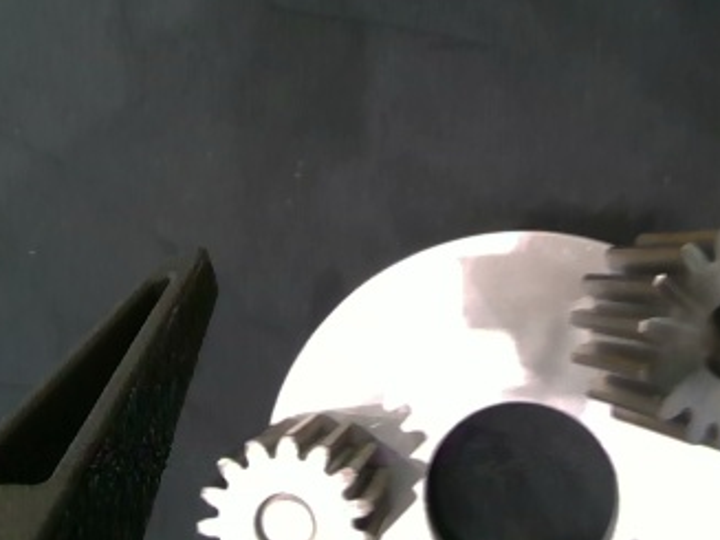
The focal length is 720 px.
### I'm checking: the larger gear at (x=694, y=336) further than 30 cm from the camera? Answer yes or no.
No.

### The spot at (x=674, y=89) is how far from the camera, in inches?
Roughly 7.0 in.

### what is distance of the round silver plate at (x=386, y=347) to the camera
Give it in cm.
Roughly 18.9 cm.

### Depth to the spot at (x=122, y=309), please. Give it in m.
Roughly 0.108 m.

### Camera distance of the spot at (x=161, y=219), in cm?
Roughly 20.7 cm.

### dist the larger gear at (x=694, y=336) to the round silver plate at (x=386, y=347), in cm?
Roughly 8.3 cm.

